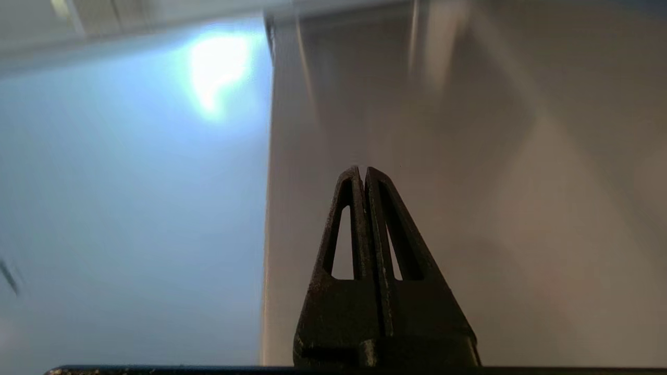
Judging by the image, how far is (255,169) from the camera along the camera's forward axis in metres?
0.559

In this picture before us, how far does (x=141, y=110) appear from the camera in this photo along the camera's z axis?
20.13 inches

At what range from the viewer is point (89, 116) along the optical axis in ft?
1.687

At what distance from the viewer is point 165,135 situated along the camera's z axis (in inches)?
20.52

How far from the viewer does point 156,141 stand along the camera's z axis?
0.523 m
